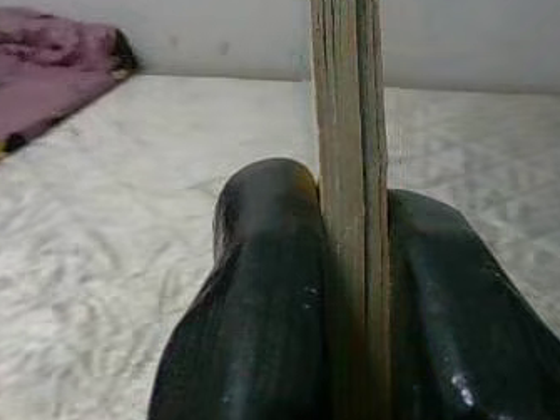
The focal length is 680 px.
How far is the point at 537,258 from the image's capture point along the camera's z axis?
2.847 ft

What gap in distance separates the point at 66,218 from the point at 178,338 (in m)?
0.97

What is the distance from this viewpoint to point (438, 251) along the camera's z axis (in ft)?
0.23

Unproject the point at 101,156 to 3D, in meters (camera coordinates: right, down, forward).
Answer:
(-0.308, -0.093, 1.182)

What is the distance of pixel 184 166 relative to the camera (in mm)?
1136

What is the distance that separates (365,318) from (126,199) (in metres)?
0.99

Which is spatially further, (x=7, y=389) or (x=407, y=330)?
(x=7, y=389)

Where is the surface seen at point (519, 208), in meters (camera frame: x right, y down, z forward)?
(0.345, -0.003, 0.980)

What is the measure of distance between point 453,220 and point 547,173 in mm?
1078

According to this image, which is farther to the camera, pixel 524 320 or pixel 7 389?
pixel 7 389

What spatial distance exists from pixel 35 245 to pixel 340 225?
0.92m

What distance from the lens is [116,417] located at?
0.66 metres

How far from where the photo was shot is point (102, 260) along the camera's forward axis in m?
0.89

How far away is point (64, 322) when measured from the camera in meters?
0.79

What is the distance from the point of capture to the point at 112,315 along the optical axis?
791mm

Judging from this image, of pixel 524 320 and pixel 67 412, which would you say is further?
pixel 67 412

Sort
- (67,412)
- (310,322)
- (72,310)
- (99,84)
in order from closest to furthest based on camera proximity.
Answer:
(310,322) < (67,412) < (72,310) < (99,84)

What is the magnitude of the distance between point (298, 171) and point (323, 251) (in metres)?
0.02

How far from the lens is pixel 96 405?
0.67 meters

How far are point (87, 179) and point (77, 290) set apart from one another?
30.9 cm

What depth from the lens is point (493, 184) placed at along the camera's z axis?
1046 millimetres

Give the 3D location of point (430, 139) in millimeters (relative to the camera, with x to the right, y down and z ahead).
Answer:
(269, -126, 1214)

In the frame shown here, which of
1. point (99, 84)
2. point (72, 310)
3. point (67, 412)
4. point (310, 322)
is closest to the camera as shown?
point (310, 322)
